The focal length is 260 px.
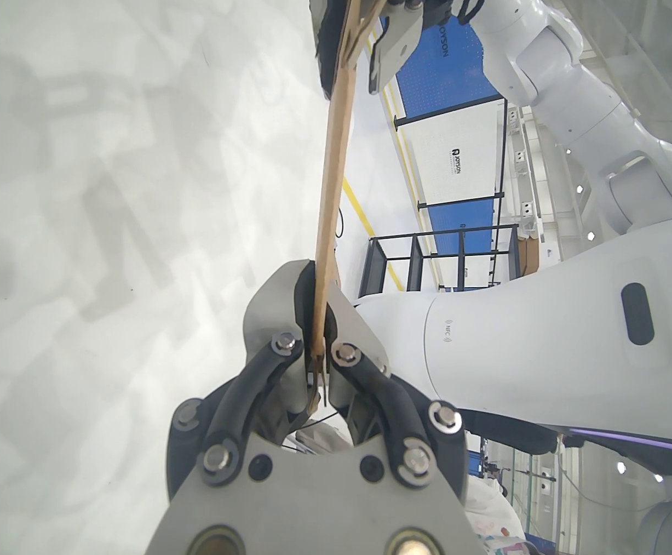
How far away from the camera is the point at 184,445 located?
62 mm

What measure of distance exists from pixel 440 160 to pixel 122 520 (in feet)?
12.410

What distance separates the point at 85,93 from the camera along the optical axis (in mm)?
160

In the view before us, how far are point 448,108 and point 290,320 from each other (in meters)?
3.430

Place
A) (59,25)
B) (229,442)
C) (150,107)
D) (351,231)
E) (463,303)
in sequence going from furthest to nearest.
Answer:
(351,231)
(463,303)
(150,107)
(59,25)
(229,442)

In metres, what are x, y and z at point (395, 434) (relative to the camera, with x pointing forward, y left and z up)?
(0.064, -0.015, -0.039)

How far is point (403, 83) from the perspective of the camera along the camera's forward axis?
105.31 inches

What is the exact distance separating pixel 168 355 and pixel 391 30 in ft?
0.917

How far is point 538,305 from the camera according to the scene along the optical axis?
0.359 meters

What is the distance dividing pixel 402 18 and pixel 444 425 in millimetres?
196

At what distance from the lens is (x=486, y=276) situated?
3906mm

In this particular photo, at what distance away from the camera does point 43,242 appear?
14.1 centimetres

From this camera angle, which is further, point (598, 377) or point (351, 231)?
point (351, 231)

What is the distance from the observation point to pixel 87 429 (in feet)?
0.510

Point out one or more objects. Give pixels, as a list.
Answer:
- carton (334, 170)

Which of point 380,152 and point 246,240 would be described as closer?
point 246,240

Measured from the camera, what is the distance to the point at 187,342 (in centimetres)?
23.2

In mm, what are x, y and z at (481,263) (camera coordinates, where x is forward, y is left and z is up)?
(3813, -2065, 194)
